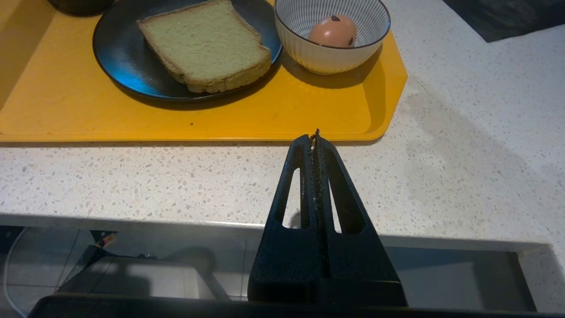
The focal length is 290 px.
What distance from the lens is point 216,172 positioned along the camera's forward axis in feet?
0.840

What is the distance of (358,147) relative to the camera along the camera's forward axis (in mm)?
280

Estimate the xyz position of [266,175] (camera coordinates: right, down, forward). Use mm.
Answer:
(-13, 14, 259)

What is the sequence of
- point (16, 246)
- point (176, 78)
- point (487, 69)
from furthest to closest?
point (16, 246)
point (487, 69)
point (176, 78)

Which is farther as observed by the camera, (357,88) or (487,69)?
(487,69)

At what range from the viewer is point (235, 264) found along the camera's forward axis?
1.023 metres

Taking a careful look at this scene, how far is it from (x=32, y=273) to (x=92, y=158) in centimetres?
105.3

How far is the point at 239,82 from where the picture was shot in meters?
0.274

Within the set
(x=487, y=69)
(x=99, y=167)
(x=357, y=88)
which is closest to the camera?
(x=99, y=167)

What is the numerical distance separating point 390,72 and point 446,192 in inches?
5.18

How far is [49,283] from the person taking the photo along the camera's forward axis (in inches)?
37.42

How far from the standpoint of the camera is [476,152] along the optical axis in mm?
288

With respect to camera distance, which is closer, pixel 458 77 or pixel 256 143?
pixel 256 143

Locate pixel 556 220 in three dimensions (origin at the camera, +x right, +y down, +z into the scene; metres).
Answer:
(0.252, 0.055, 0.256)

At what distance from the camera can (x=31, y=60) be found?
0.304 m

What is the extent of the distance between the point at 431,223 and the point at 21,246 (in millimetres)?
1318

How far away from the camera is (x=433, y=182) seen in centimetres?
26.7

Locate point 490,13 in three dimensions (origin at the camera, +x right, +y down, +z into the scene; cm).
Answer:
(31.2, -21.8, 41.7)

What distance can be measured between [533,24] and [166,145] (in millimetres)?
533

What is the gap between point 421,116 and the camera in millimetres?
306

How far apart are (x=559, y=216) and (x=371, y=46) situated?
23.4cm

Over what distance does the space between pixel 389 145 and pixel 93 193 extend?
273mm
